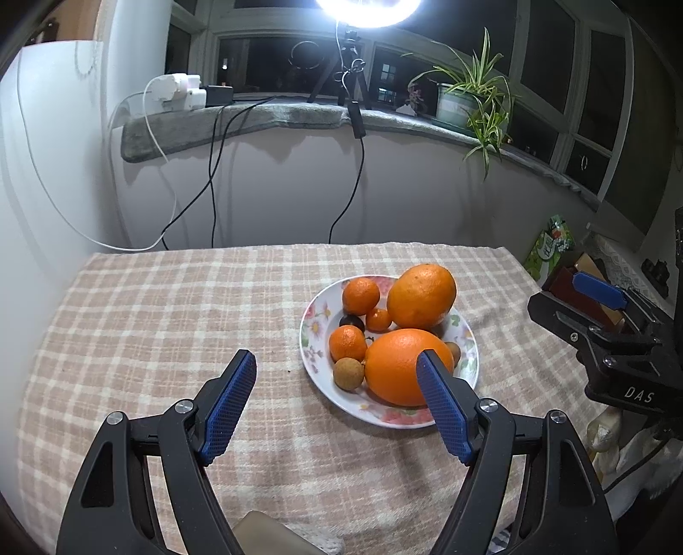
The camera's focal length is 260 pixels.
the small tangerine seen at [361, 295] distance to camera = 9.9 inches
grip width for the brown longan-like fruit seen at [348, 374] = 1.0 inches
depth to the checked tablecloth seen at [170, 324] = 9.7 inches
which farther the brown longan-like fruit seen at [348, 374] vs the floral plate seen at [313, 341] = the floral plate
